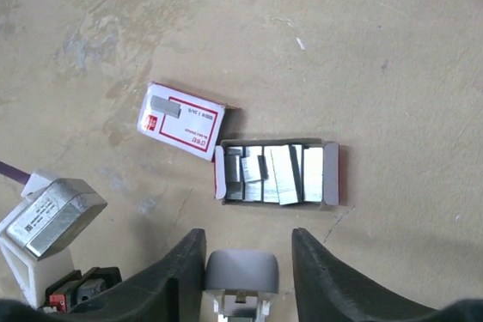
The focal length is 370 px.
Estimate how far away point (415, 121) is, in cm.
20.0
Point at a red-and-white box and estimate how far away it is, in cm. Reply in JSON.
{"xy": [180, 118], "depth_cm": 25.1}
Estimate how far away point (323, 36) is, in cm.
22.1
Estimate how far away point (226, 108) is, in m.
0.251
